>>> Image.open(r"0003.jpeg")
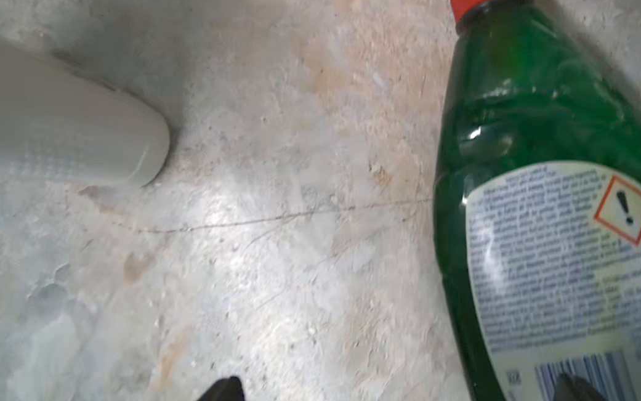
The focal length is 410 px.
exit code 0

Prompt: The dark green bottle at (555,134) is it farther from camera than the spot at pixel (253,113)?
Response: No

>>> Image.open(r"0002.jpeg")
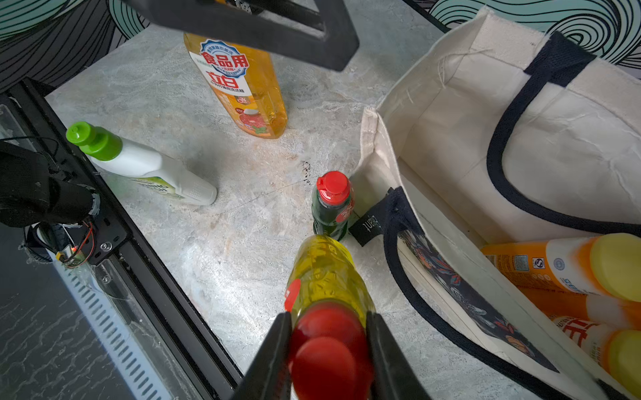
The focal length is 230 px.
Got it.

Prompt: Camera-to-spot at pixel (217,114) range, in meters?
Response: 0.455m

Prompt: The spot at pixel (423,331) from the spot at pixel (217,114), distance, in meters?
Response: 0.524m

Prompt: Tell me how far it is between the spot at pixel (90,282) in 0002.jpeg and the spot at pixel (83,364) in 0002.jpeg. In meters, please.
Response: 0.112m

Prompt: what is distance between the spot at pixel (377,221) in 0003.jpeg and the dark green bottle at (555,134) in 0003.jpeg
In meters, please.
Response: 0.085m

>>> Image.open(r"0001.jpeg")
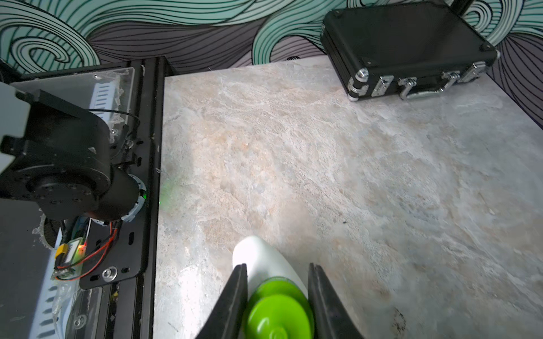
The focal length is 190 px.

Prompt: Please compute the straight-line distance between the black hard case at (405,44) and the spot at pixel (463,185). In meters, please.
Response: 0.271m

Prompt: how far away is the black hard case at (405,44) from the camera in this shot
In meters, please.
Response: 0.379m

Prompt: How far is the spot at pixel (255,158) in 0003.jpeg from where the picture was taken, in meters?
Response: 0.202m

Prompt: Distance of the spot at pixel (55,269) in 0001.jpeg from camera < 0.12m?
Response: No

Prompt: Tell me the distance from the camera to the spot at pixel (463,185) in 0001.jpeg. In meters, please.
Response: 0.318m

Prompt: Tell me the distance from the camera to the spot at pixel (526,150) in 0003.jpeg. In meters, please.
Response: 0.129m

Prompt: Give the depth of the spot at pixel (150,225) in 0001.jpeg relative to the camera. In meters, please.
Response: 0.265m

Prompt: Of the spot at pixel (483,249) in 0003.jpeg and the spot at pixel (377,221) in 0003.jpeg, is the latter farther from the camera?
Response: Yes

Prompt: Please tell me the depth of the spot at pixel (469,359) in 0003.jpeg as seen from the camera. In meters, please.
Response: 0.142m

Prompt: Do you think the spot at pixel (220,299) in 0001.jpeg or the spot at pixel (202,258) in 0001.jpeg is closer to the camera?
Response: The spot at pixel (220,299) in 0001.jpeg

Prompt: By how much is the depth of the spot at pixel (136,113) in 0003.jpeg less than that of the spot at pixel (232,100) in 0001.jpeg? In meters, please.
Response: 0.189m

